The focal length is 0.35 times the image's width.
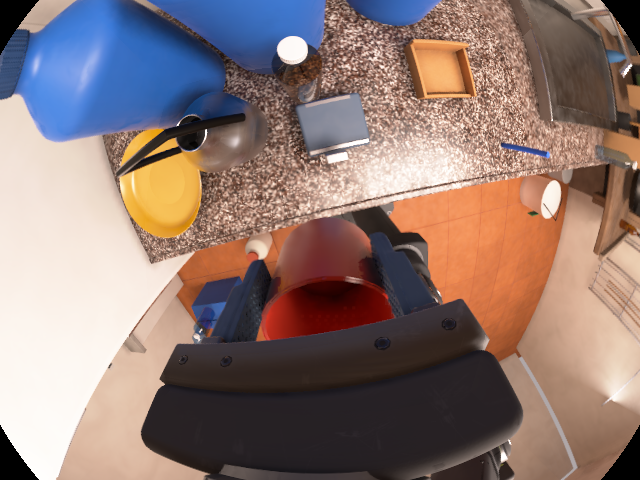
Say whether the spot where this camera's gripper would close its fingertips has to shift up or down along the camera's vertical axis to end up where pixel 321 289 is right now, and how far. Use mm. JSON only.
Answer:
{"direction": "down", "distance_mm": 37}

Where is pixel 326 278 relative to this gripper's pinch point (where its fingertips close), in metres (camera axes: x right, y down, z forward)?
(0.005, 0.007, -0.041)

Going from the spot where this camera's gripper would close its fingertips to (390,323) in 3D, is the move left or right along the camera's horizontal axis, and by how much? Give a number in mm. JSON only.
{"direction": "right", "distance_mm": 23}

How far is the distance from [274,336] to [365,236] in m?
0.108

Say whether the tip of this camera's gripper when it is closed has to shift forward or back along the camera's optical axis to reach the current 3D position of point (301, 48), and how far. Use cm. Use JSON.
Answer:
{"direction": "forward", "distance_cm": 4.0}

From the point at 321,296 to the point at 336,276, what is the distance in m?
0.121

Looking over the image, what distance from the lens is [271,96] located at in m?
0.432

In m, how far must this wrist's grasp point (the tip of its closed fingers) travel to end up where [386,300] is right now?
0.059

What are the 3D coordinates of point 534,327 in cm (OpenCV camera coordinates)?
(341.3, 139.2, 216.5)

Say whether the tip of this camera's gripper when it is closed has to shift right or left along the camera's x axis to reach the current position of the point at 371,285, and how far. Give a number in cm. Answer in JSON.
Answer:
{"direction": "right", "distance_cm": 2.9}

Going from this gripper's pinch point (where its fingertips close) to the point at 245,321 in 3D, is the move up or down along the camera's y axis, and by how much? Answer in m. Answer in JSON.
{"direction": "down", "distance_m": 0.029}

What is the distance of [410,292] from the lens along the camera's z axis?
0.087 metres

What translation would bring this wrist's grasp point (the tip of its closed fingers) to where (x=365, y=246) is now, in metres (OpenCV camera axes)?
(0.035, -0.008, 0.006)

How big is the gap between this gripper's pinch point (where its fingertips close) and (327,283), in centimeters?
7.4

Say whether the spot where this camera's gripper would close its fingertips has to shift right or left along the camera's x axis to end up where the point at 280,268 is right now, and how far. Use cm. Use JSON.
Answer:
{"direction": "left", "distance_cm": 2.5}

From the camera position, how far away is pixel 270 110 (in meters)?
0.447

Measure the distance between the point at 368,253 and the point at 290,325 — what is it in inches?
3.40

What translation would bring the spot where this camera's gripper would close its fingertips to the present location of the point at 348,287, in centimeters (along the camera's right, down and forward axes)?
(3.0, 3.5, 6.9)

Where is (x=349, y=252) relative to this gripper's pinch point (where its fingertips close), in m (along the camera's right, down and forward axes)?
(0.020, -0.005, -0.016)

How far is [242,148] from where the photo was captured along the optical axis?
0.351 m
